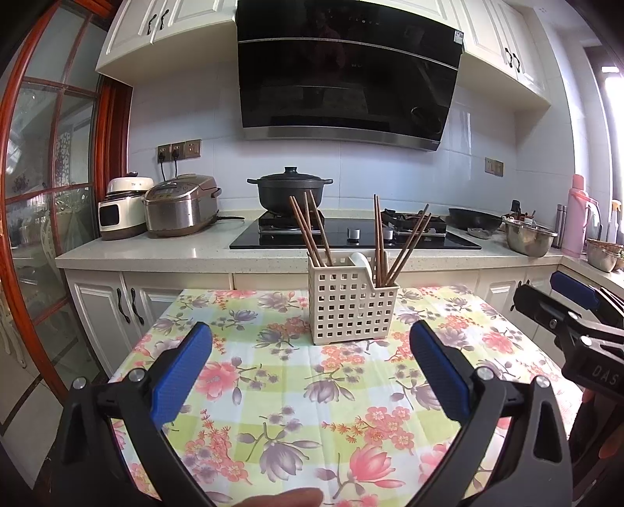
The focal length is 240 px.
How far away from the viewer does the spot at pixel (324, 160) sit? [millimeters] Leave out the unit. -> 1055
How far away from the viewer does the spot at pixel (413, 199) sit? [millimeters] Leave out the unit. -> 1127
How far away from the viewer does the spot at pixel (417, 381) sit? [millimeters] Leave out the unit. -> 303
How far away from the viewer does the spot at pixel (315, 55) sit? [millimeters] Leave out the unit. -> 663
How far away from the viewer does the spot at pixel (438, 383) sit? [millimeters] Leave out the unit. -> 78
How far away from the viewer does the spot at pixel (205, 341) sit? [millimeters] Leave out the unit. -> 105
